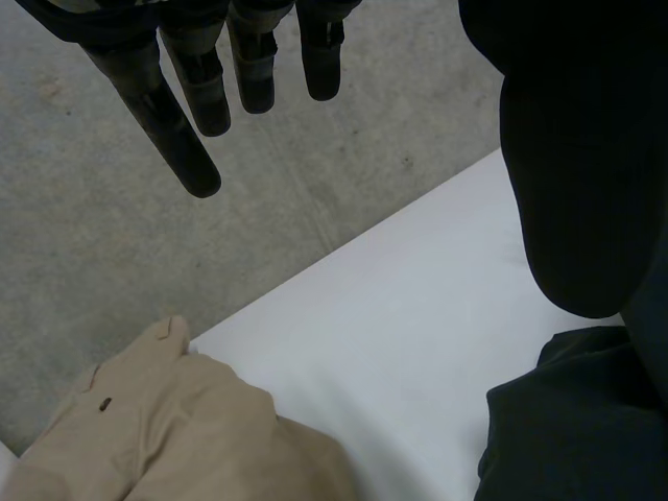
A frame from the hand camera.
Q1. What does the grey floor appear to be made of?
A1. The grey floor appears to be made of concrete.

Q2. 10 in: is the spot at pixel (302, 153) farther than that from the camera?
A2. yes

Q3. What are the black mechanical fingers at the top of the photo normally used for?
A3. They are normally used for grasping and handling objects.

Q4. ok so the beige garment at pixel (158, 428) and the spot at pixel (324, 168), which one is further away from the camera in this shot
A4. spot at pixel (324, 168)

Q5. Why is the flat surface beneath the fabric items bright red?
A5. The flat surface beneath the fabric items is white, not bright red.

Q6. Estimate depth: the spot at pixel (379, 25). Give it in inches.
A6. 28.2

